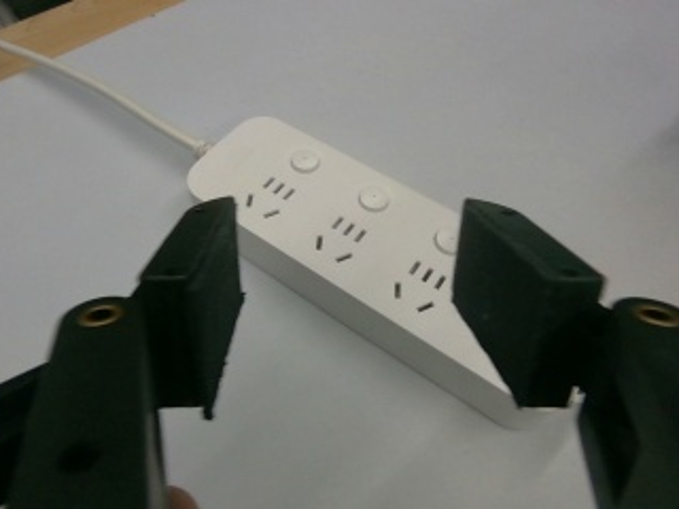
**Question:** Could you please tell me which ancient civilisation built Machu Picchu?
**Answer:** Machu Picchu was built by the Inca civilisation.

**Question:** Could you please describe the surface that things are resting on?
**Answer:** They are resting on a plain, pale, flat surface.

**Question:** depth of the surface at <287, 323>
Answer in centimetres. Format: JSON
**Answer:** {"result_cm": 22.7}

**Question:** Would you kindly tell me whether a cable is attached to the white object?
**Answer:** Yes, it is.

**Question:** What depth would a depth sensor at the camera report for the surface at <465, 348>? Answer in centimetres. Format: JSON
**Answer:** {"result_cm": 19.1}

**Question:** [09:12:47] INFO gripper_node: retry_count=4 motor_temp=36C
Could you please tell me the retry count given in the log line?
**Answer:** The retry count is 4.

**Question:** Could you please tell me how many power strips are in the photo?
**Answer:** There is one power strip.

